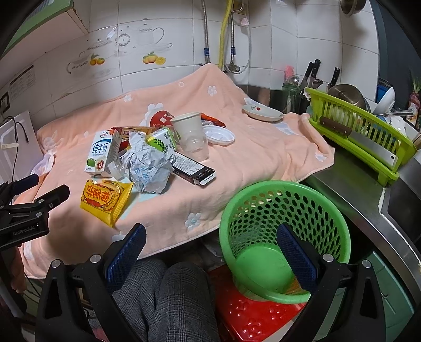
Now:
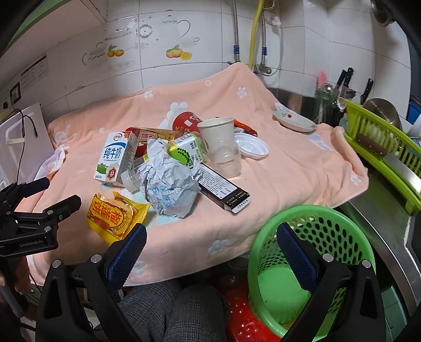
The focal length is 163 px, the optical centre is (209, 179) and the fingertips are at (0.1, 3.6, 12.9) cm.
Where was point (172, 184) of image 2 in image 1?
[149, 164]
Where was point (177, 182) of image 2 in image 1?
[154, 162]
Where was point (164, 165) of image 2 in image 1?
[143, 151]
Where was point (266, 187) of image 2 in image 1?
[231, 166]
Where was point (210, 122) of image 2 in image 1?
[181, 116]
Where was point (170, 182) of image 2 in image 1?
[148, 163]
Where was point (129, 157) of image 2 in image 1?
[114, 151]
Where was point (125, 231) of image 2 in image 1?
[113, 207]
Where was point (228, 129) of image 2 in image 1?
[196, 120]
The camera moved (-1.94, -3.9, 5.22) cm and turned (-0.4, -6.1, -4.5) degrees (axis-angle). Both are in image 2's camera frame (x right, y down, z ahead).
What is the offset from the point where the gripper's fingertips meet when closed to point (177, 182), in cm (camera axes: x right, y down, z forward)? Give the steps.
Match in image 1: (154, 162)
Lens distortion: small
Without the rotation = (154, 162) rotated by (0.4, 6.1, 4.5) degrees = (174, 158)
Parallax in y = 158 - 182 = -24 px
Pixels from centre = 158 - 179 = -21 px
Depth = (focal length × move down - pixels from centre × move ahead) / parallax = (163 × (-3.9) - (-21) × 5.22) / (-24) = (-635.7 - (-109.62)) / (-24) = -526.08 / (-24) = 21.9 cm
Right of the camera = (x - centre x) × depth / focal length = (177 - 209) × 21.9 / 163 = -4.3 cm
Down from the camera = (y - centre y) × depth / focal length = (182 - 179) × 21.9 / 163 = 0.4 cm
Offset = (right, down, depth) - fingertips = (-4.3, 0.4, 21.9) - (0.1, 3.6, 12.9) = (-4.4, -3.2, 9.0) cm
Between the fingers? no
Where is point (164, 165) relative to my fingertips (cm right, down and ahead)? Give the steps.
Match in image 1: (143, 151)
Lens distortion: too large to triangulate
Depth ≈ 21.7 cm
Right of the camera ≈ -6.2 cm
Down from the camera ≈ -1.8 cm
Offset = (right, down, depth) - fingertips = (-6.2, -1.8, 21.7) - (0.1, 3.6, 12.9) = (-6.3, -5.4, 8.8) cm
Between the fingers? no
